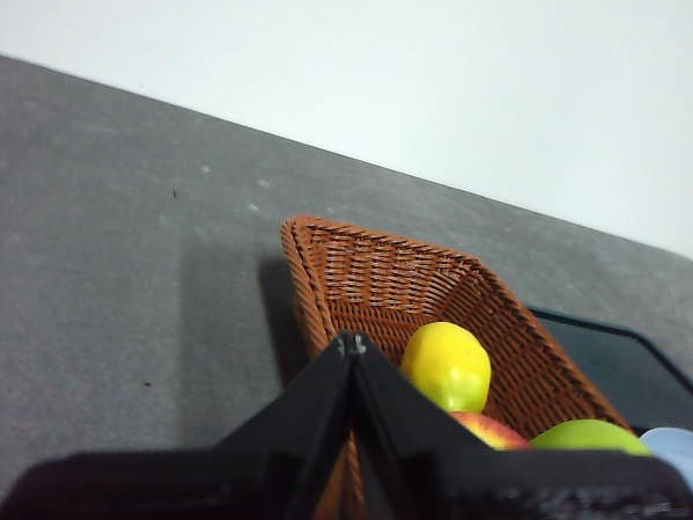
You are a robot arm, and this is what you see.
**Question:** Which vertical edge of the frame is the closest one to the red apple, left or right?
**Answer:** right

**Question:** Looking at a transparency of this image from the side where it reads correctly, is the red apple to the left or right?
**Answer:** right

